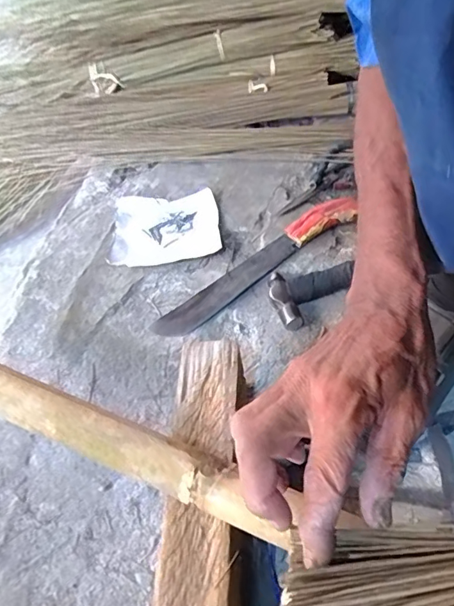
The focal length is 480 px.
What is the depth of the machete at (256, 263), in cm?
59.3
